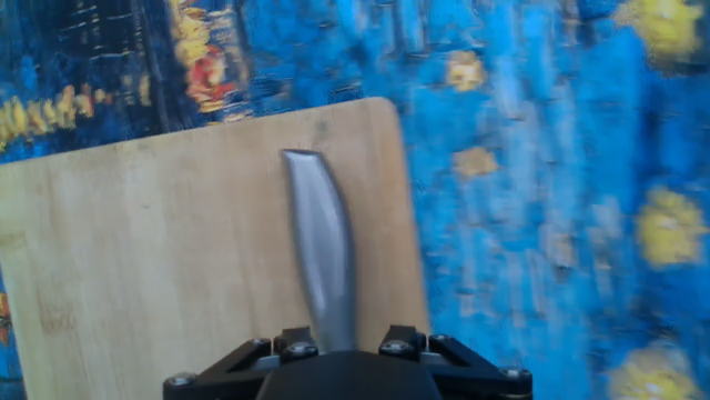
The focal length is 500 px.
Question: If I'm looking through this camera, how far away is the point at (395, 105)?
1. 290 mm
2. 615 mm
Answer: 1

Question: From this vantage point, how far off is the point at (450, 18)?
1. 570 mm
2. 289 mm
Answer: 2

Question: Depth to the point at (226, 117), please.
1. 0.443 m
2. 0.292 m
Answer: 2

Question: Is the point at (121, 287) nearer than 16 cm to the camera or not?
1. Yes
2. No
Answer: 2

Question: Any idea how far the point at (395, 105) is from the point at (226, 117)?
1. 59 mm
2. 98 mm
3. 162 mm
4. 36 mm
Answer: 2

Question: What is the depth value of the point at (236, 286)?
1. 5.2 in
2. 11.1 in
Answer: 2

